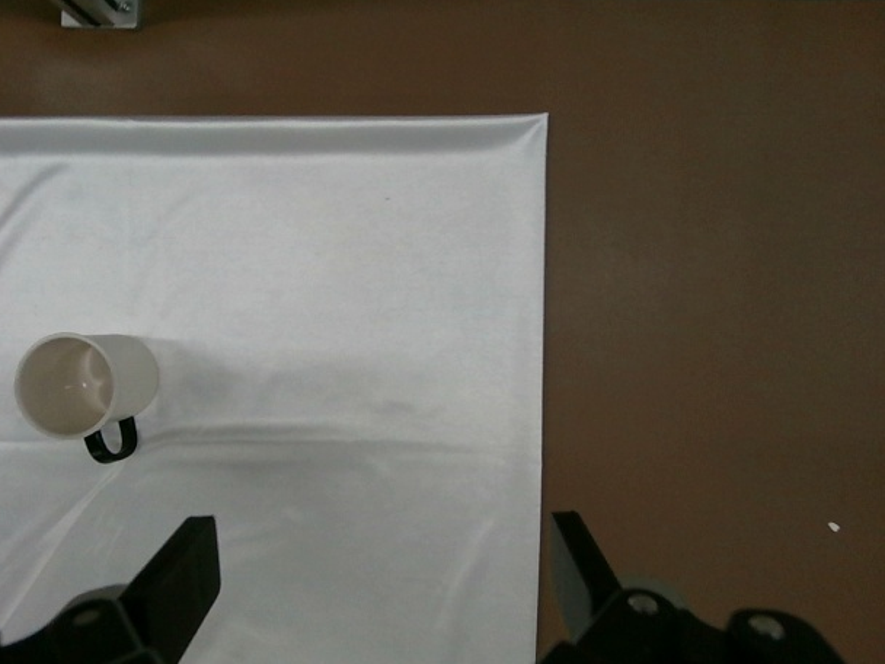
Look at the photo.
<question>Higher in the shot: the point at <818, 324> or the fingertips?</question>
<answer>The point at <818, 324>.</answer>
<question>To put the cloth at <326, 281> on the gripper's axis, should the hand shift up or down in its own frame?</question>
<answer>Up.</answer>
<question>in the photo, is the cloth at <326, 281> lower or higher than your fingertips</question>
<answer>Higher.</answer>
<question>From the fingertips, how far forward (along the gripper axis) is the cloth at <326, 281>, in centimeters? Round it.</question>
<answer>42cm.</answer>
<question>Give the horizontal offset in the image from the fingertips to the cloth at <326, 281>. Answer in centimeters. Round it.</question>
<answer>Left: 8cm.</answer>
